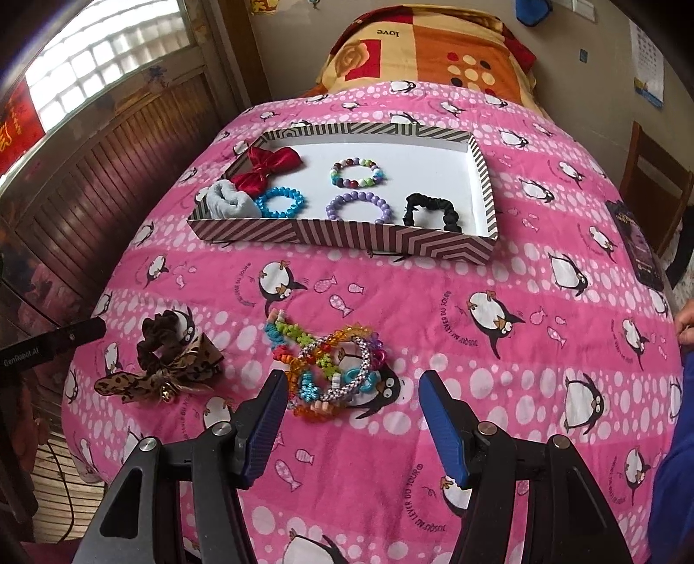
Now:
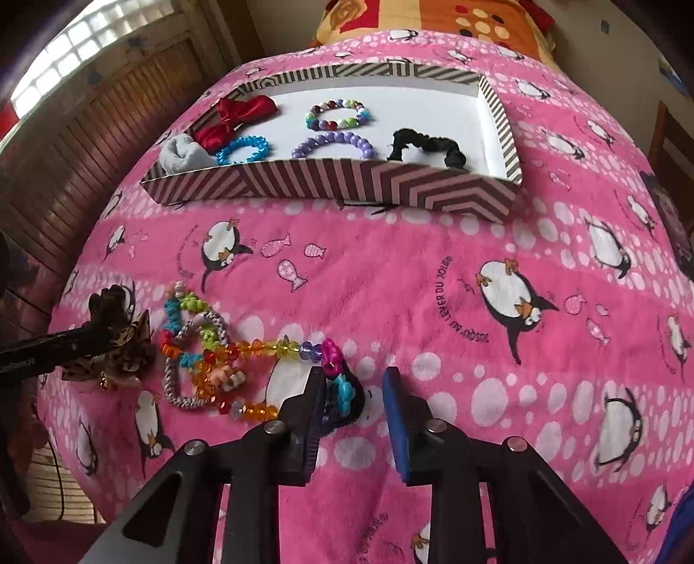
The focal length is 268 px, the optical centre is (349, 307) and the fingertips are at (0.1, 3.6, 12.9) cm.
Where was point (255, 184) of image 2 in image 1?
[304, 235]
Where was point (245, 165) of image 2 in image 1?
[299, 220]
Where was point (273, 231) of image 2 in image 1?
[321, 273]
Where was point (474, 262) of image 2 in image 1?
[465, 294]
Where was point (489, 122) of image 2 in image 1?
[475, 180]
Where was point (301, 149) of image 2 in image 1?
[333, 205]
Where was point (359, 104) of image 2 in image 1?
[374, 164]
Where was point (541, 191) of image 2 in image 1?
[515, 236]
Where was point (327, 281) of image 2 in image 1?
[368, 310]
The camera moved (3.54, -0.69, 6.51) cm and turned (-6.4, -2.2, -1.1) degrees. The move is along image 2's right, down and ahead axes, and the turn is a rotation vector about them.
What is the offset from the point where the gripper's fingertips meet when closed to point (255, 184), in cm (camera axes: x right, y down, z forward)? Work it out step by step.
Same point in image 1: (304, 235)
Lens distortion: too large to triangulate
Depth by eye ≈ 16.9 cm
Right of the camera ≈ -6.7 cm
Down from the camera ≈ -8.8 cm
From the fingertips = (right, down, depth) − fingertips = (-6.7, -8.8, 16.9) − (0.1, 3.6, 12.9) = (-6.8, -12.4, 4.0) cm
Between the fingers? no
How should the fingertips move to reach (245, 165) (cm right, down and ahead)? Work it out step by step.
Same point in image 1: (299, 220)
Lens distortion: too large to triangulate
Depth by eye ≈ 15.0 cm
Right of the camera ≈ -6.9 cm
Down from the camera ≈ -9.5 cm
From the fingertips = (right, down, depth) − fingertips = (-6.9, -9.5, 15.0) − (0.1, 3.6, 12.9) = (-7.0, -13.1, 2.1) cm
Between the fingers? no
